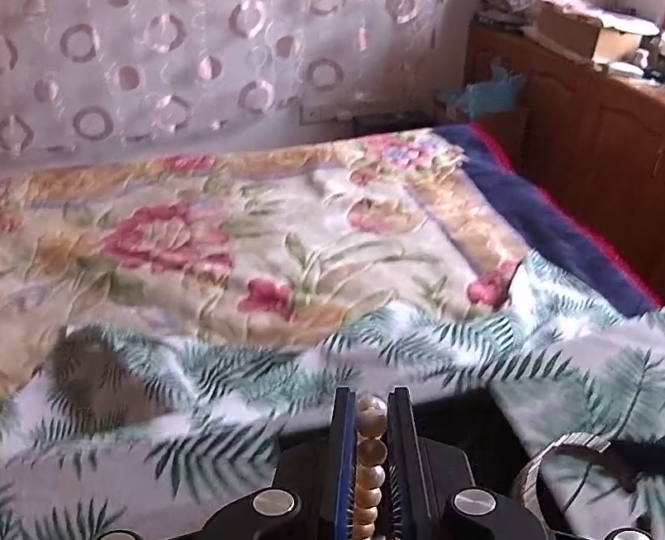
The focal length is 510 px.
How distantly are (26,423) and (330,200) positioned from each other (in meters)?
0.783

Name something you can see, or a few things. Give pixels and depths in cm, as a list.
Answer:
- bed (225, 244): 98.8 cm

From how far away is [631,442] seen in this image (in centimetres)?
16.2

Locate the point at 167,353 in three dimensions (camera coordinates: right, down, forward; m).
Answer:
(-0.236, 0.118, 0.691)

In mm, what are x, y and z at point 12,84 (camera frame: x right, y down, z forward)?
(-1204, -686, 1530)

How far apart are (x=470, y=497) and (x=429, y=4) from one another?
2.144 metres

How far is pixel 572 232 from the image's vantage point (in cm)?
102.4

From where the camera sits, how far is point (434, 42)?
1.975 metres

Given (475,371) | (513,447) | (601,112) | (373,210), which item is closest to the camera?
(513,447)

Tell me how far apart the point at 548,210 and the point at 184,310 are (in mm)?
827

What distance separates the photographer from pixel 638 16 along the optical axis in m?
1.549

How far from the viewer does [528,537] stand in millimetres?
64

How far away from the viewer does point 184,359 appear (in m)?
0.704

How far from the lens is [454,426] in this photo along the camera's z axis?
270mm

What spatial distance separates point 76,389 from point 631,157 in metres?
1.569

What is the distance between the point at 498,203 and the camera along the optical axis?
1.139 meters

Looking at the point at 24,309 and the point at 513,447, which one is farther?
the point at 24,309

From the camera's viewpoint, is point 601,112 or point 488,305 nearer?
point 488,305
